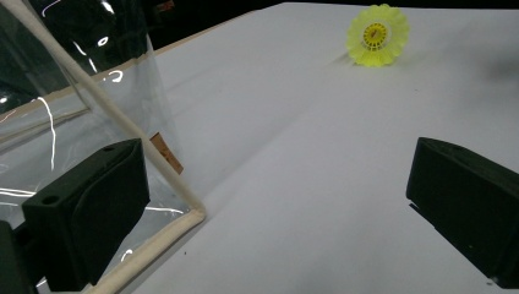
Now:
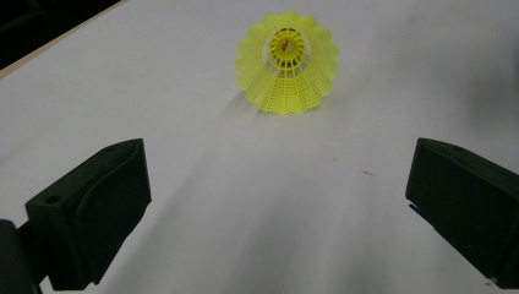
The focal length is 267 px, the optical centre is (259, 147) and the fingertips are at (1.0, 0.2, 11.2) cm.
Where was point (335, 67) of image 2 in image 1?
[405, 39]
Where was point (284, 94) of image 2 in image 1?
[370, 58]
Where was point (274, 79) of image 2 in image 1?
[364, 50]
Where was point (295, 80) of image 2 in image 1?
[378, 52]
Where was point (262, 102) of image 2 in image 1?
[356, 58]
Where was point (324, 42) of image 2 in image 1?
[401, 24]
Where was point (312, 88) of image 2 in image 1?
[388, 54]
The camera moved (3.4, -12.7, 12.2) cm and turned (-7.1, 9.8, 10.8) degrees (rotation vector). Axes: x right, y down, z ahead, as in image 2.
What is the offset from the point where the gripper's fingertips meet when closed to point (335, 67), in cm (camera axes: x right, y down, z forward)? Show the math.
In image 1: (405, 39)
Lens distortion: small
Without the rotation = (405, 39) rotated by (7.1, -9.8, -10.8) degrees = (333, -14)
Disparity in y = -14 − 67 = -81 px
Pixels from centre = -14 − 147 = -161 px
Depth = (focal length × move down − pixels from centre × move ahead) / disparity = (267 × (-12.7) − (-161) × 12.2) / (-81) = (-3390.9 − (-1964.2)) / (-81) = -1426.7 / (-81) = 17.6 cm
Right of the camera = (x − centre x) × depth / focal length = (335 − 259) × 17.6 / 267 = 5.0 cm
Down from the camera = (y − centre y) × depth / focal length = (67 − 147) × 17.6 / 267 = -5.3 cm
From the fingertips = (right, down, depth) − fingertips = (5.0, -5.3, 17.6) − (1.0, 0.2, 11.2) = (4.0, -5.5, 6.4) cm
Would closing now pinch that exact spot? no
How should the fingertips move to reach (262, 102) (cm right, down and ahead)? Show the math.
In image 1: (356, 58)
Lens distortion: small
Without the rotation = (356, 58) rotated by (7.1, -9.8, -10.8) degrees = (289, 11)
Disparity in y = 11 − 102 = -91 px
Pixels from centre = 11 − 147 = -136 px
Depth = (focal length × move down − pixels from centre × move ahead) / disparity = (267 × (-12.7) − (-136) × 12.2) / (-91) = (-3390.9 − (-1659.2)) / (-91) = -1731.7 / (-91) = 19.0 cm
Right of the camera = (x − centre x) × depth / focal length = (262 − 259) × 19.0 / 267 = 0.2 cm
Down from the camera = (y − centre y) × depth / focal length = (102 − 147) × 19.0 / 267 = -3.2 cm
From the fingertips = (right, down, depth) − fingertips = (0.2, -3.2, 19.0) − (1.0, 0.2, 11.2) = (-0.8, -3.4, 7.8) cm
Would closing now pinch that exact spot? no
